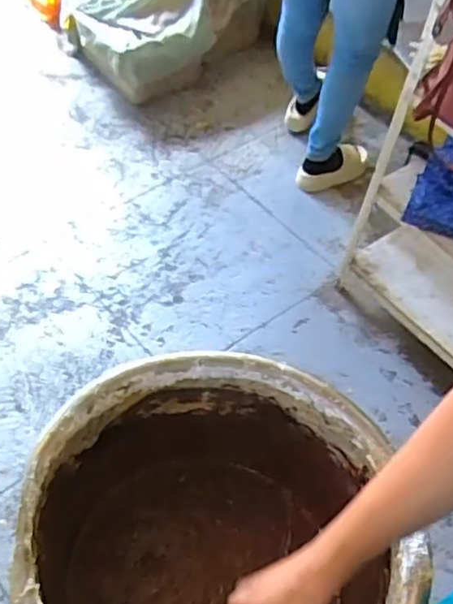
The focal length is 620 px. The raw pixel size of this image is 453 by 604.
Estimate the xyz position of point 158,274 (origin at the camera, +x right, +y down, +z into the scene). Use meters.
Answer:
(-0.197, -0.066, 1.799)

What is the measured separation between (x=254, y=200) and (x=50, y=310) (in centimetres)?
73.2

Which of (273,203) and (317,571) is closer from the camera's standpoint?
(317,571)

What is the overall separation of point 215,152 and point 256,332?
758 mm

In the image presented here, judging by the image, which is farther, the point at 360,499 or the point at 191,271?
the point at 191,271

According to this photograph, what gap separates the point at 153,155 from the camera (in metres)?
2.13

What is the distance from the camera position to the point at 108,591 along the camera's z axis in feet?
2.07

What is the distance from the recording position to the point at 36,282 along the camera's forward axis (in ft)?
5.79

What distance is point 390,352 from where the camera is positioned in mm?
1657

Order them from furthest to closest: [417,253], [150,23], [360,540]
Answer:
[150,23], [417,253], [360,540]

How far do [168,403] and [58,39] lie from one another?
217.9cm

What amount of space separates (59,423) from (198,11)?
6.235 ft

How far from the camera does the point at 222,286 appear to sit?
1789 millimetres

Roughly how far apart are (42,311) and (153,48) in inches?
40.48

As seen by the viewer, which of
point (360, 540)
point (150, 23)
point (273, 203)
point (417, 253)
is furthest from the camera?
point (150, 23)

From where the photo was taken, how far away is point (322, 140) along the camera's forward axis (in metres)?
1.98

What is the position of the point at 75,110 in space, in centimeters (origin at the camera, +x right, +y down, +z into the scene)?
(-52.2, -62.8, 223.1)

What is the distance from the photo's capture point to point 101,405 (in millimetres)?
561

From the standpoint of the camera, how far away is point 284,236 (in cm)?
192.9

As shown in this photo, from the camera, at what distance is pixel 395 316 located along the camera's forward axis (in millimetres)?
1677

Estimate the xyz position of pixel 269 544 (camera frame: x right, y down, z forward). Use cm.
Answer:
(5.1, 28.3, 68.1)

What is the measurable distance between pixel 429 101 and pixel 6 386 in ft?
3.67
